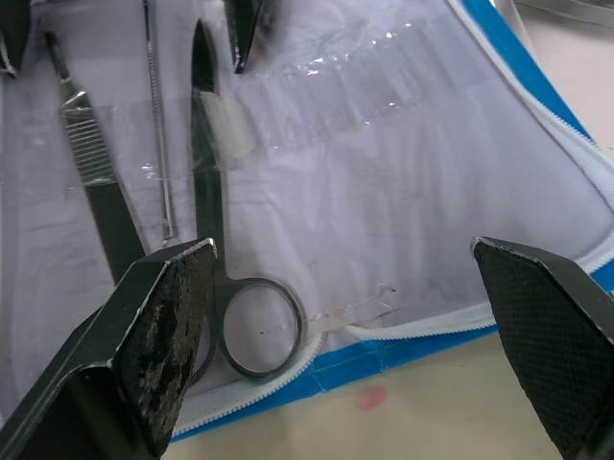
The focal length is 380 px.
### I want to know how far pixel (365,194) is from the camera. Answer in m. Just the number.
0.122

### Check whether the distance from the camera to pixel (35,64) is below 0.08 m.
no

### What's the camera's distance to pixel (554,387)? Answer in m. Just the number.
0.069

